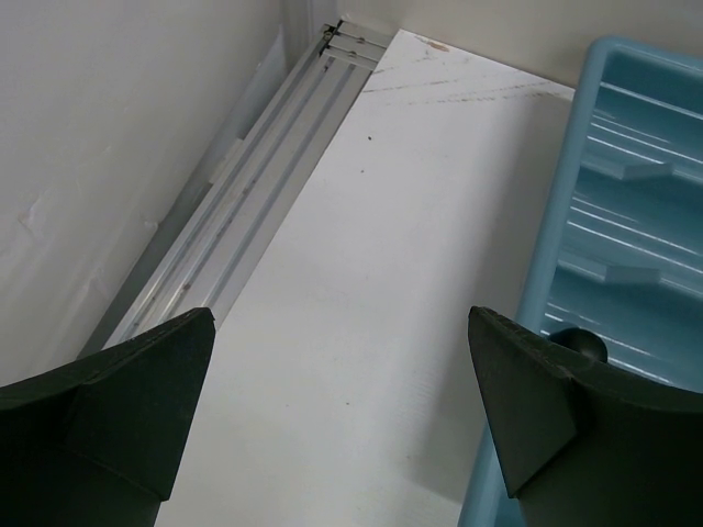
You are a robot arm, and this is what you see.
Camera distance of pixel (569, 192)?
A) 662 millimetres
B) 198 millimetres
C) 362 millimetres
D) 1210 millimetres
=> C) 362 millimetres
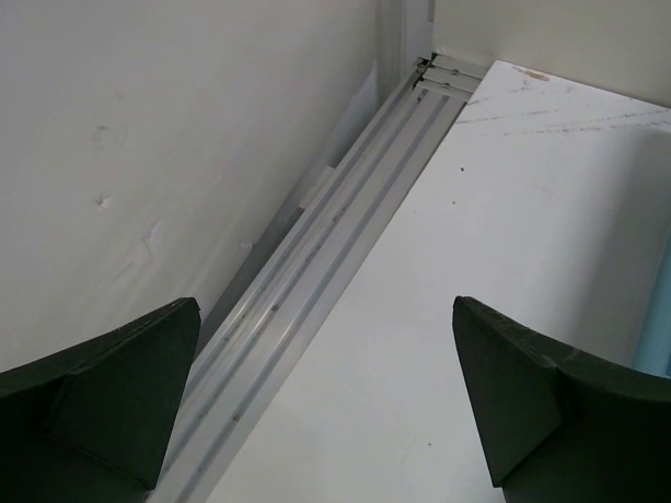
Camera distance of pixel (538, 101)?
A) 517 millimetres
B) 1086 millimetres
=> A) 517 millimetres
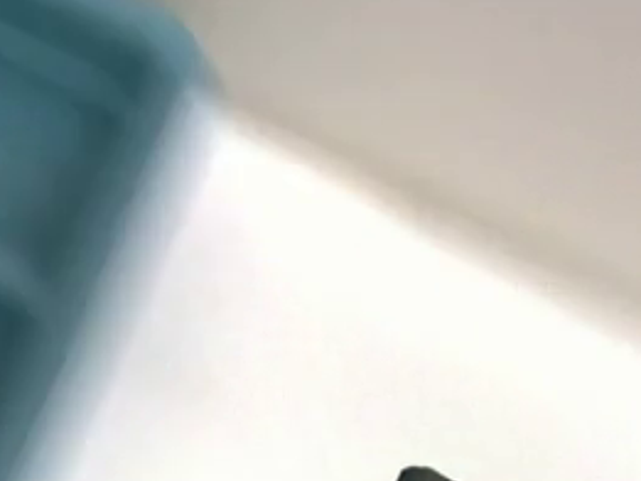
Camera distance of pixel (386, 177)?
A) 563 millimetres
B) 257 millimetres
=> A) 563 millimetres
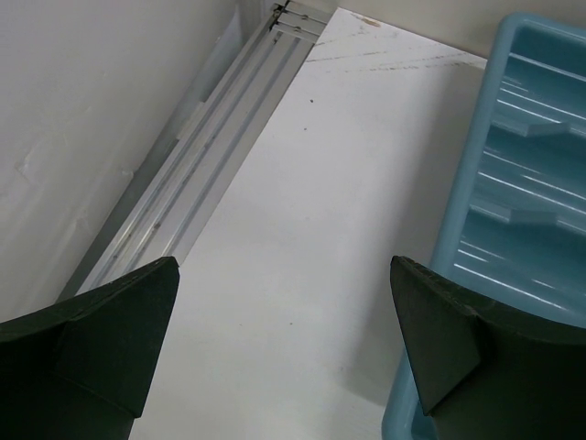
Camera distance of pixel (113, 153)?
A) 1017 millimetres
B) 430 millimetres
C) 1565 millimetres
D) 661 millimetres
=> B) 430 millimetres
